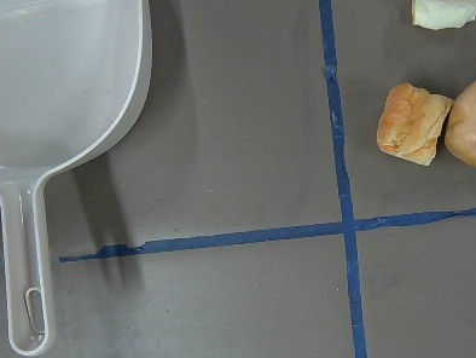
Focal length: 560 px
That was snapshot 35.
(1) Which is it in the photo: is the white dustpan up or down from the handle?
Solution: up
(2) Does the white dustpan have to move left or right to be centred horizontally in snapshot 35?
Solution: right
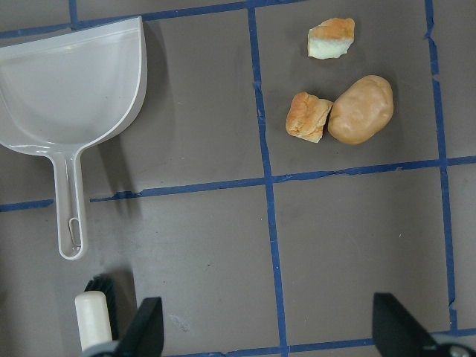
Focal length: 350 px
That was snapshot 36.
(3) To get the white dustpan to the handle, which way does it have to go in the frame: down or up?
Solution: down
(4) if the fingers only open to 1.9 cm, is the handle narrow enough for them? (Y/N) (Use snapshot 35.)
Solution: N
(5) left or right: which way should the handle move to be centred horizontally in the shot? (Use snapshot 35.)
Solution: right
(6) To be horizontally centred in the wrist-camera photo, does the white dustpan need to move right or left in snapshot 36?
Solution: right
